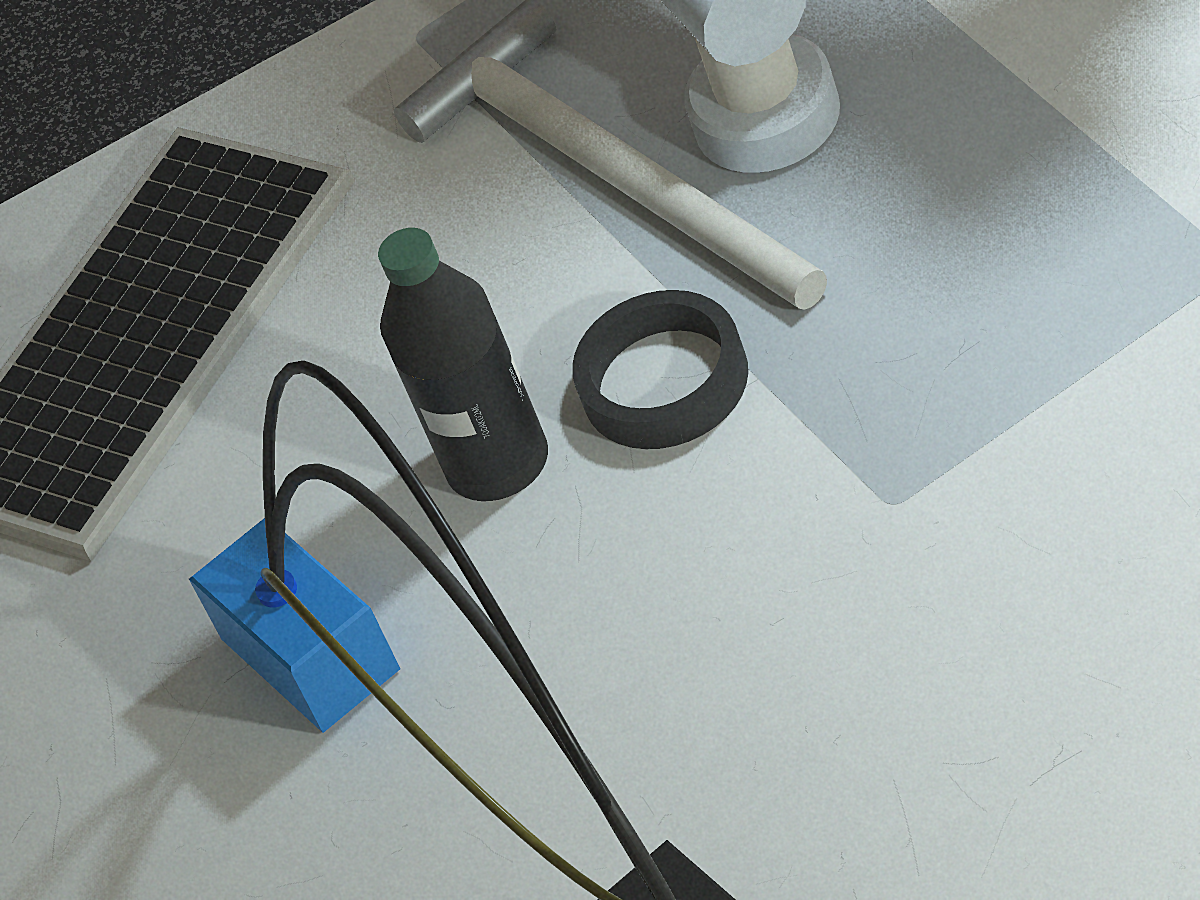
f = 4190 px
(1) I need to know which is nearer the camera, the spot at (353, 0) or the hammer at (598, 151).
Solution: the hammer at (598, 151)
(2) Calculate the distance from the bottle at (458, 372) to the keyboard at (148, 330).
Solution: ~28 centimetres
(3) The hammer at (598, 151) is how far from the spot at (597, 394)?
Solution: ~19 centimetres
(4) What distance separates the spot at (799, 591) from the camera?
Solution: ~224 centimetres
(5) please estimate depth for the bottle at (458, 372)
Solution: ~226 centimetres
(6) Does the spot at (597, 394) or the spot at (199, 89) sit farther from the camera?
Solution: the spot at (199, 89)
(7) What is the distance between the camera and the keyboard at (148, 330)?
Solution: ~247 centimetres
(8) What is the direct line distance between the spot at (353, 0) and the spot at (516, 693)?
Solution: ~179 centimetres
